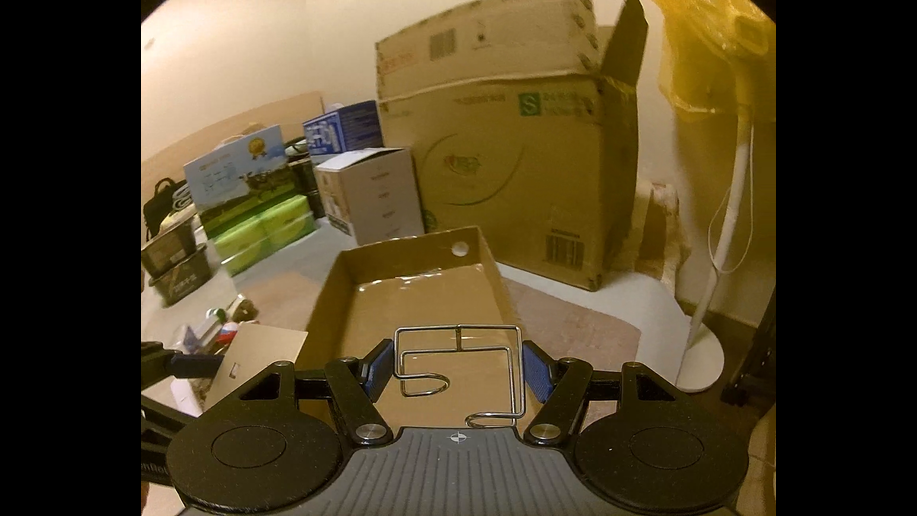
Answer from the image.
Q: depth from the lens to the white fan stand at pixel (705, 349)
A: 68.9 centimetres
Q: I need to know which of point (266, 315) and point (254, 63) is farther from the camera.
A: Point (254, 63)
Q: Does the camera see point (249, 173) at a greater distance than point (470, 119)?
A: Yes
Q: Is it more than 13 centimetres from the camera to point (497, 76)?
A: Yes
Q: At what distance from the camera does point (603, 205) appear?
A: 30.5 centimetres
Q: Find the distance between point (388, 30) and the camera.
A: 103.2 centimetres
